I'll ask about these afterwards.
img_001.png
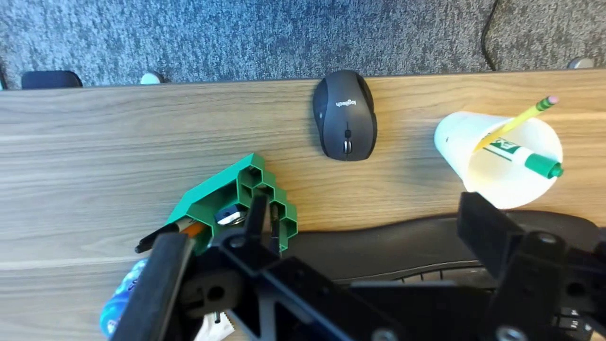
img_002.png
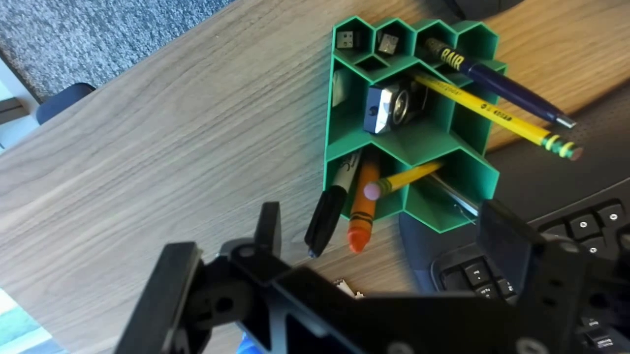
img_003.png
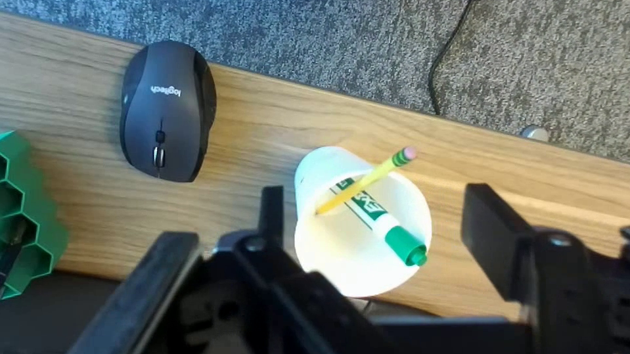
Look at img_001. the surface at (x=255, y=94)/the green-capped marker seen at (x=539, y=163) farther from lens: the surface at (x=255, y=94)
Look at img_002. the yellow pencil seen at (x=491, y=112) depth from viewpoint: 7.4 inches
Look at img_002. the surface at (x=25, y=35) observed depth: 40.1 inches
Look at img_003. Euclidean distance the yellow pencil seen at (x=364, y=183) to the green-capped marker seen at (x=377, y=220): 1.7 inches
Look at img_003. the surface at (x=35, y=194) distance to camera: 13.8 inches
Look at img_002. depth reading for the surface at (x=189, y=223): 13.8 inches
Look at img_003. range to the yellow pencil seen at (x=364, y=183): 11.5 inches
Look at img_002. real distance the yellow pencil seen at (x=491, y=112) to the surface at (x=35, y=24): 49.5 inches
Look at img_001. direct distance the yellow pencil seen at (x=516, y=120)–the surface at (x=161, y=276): 12.1 inches
